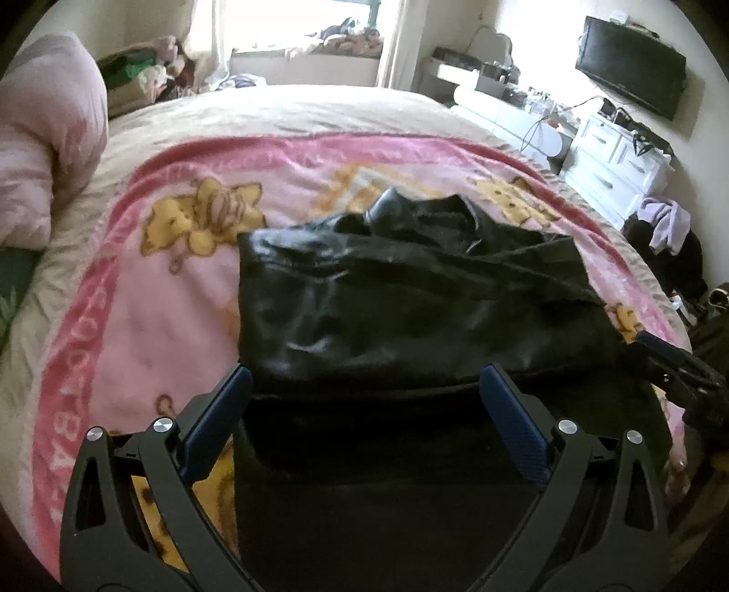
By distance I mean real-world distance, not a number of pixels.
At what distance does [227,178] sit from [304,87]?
43.53 inches

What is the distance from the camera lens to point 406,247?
0.271 meters

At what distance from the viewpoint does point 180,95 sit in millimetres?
1191

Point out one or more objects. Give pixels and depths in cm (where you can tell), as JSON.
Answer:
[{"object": "black leather jacket", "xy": [410, 301], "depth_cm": 23.6}, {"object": "pink duvet", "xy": [46, 150]}, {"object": "wall television", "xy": [631, 64]}, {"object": "pink bear-print blanket", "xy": [137, 319], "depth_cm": 22.1}]

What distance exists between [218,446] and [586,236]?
25.51 inches

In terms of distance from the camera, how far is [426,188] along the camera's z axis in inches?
18.12

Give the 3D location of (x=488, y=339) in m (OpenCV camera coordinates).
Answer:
(0.108, 0.043, 0.226)

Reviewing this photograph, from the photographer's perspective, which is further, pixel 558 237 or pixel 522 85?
pixel 522 85

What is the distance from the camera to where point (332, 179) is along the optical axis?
44.2cm

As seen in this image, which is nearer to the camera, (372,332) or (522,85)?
(372,332)

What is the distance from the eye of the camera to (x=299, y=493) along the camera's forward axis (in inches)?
5.64

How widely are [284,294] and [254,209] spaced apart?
0.204 metres

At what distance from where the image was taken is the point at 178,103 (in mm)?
953

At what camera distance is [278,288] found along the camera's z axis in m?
0.217

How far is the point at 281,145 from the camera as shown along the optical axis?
0.524 meters

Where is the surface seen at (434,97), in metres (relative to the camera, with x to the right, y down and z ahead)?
(0.718, -1.966, 2.304)

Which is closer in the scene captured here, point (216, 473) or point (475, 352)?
point (216, 473)

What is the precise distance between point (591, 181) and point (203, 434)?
174.0cm
